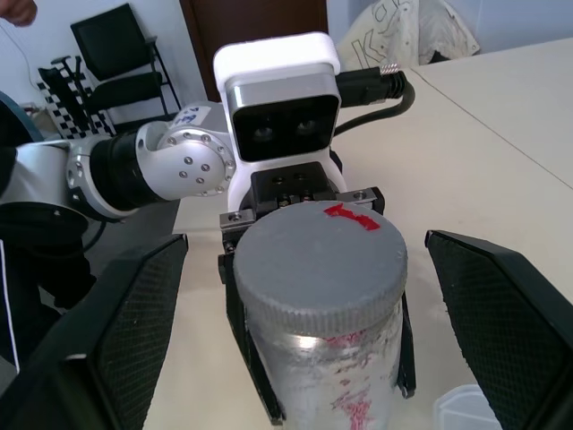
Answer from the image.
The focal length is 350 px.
Pixel 447,274 is at a depth of 9 cm.
Relative to the camera, pixel 302,124 sits at a depth of 14 cm.
The distance of pixel 302,124 from pixel 313,189 is about 3 cm.
Seen from the camera, pixel 238,167 lies at a depth of 17 cm.
The segment joining pixel 238,167 and pixel 302,379 has a length of 10 cm.
Pixel 253,146 appears at a camera distance of 15 cm.
From pixel 253,146 to pixel 447,274 it is 9 cm.
